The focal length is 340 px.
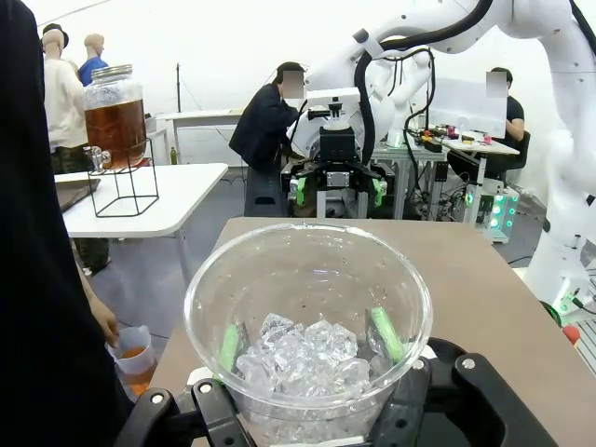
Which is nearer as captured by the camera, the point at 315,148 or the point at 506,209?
the point at 315,148

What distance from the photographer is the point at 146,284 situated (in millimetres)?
1988

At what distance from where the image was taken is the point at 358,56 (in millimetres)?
507

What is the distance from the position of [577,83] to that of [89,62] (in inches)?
107.96

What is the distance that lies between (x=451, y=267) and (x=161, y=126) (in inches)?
141.72

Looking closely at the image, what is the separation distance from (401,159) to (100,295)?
217.9cm

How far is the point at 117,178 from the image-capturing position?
1.020 meters

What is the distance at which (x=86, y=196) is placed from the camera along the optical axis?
0.885 metres

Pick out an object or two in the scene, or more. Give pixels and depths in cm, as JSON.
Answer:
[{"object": "iced cup", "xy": [307, 308], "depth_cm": 16.9}, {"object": "drink", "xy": [136, 359], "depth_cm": 117.0}]

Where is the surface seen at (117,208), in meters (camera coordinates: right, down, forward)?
(-0.506, -0.091, 0.803)

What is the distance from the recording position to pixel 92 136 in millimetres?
645

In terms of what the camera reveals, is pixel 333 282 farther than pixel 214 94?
No

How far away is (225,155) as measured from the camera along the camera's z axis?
3800 mm

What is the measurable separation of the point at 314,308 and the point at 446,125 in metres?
2.538

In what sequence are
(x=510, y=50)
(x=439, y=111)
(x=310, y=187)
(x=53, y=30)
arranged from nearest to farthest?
(x=310, y=187)
(x=53, y=30)
(x=439, y=111)
(x=510, y=50)

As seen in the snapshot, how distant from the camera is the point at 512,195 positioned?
2410 millimetres

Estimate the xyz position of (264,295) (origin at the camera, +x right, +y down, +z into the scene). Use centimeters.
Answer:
(-2.1, 2.6, 16.3)

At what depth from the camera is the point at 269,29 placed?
10.323ft
